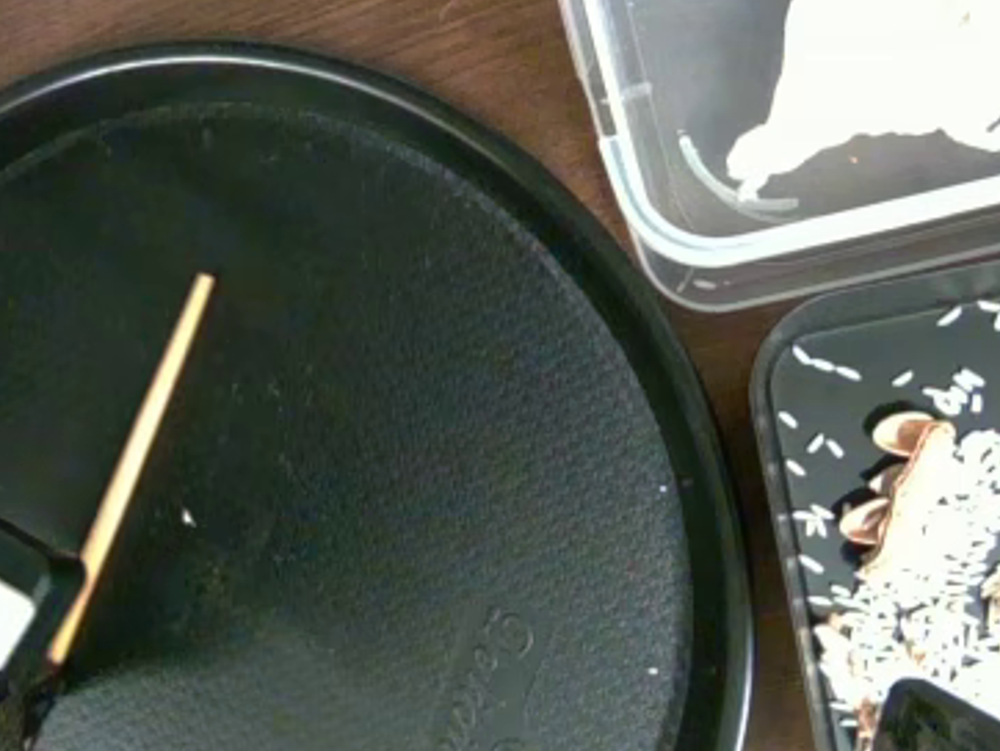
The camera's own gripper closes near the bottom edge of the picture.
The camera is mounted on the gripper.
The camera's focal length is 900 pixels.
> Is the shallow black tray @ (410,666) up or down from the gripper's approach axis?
down
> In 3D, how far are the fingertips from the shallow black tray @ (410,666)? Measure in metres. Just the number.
0.206
